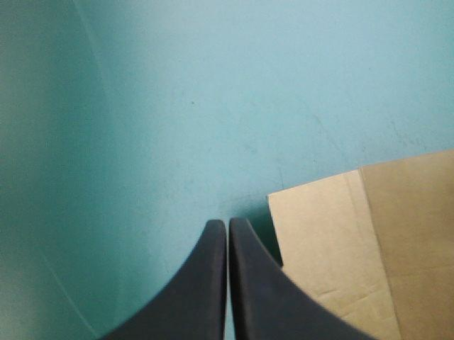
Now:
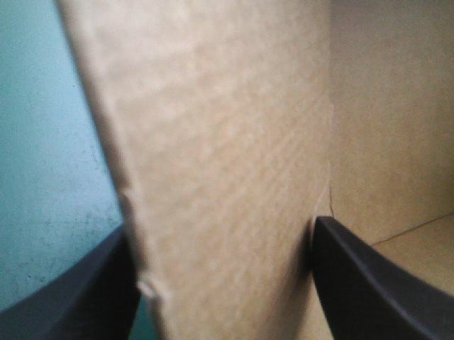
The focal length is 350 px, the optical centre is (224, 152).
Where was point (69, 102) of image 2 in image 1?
[374, 87]
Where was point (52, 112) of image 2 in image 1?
[365, 96]
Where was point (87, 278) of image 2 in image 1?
on the gripper
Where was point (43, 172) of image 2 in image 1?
[371, 146]
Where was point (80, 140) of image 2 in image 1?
[389, 121]
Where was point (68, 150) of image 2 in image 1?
[383, 129]
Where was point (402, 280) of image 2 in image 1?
on the gripper
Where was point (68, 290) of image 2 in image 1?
on the gripper
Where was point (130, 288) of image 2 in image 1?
on the gripper
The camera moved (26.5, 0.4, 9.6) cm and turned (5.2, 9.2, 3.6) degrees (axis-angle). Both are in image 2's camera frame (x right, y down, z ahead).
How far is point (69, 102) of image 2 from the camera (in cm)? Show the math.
In image 1: (374, 87)
Lens distortion: small
Without the rotation = (374, 87) rotated by (-5.2, -9.2, -3.6) degrees = (307, 115)
Shift in x = 307 - 69 = 238 px
Pixels from centre = 307 - 224 = 83 px
Depth = (focal length × move right - pixels from centre × move ahead) / shift = (350 × 26.5 - 83 × 9.6) / 238 = (9275 - 796.8) / 238 = 8478.2 / 238 = 35.6 cm
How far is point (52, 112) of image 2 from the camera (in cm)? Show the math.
In image 1: (365, 96)
Lens distortion: small
Without the rotation = (365, 96) rotated by (-5.2, -9.2, -3.6) degrees = (299, 124)
Shift in x = 299 - 52 = 247 px
Pixels from centre = 299 - 224 = 75 px
Depth = (focal length × move right - pixels from centre × move ahead) / shift = (350 × 26.5 - 75 × 9.6) / 247 = (9275 - 720) / 247 = 8555 / 247 = 34.6 cm
